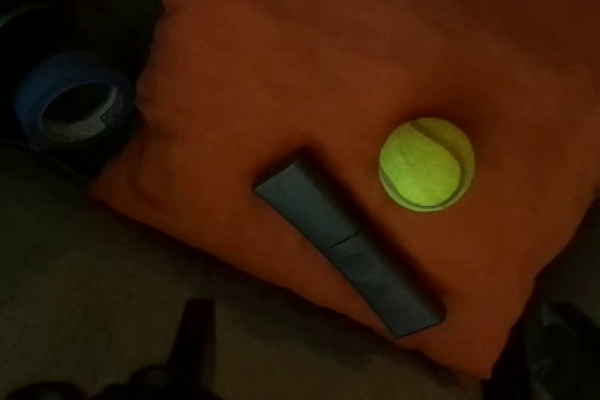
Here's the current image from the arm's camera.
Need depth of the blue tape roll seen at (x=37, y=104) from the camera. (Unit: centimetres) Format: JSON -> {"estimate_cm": 51}
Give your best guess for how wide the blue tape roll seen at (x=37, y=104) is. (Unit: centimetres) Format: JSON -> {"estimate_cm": 10}
